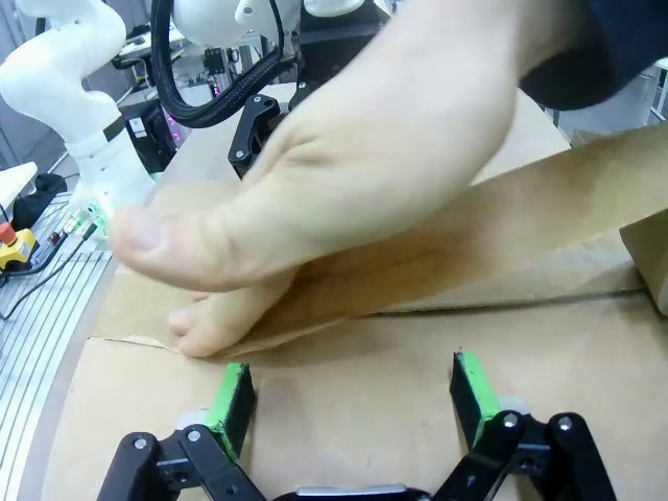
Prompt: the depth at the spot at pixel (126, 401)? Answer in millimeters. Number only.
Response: 156

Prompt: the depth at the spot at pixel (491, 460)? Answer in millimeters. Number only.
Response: 81

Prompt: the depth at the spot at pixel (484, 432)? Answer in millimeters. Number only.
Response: 93

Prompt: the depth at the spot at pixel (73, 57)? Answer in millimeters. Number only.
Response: 409

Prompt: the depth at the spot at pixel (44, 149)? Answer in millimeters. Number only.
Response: 2514

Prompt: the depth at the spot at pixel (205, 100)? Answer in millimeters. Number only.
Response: 1936

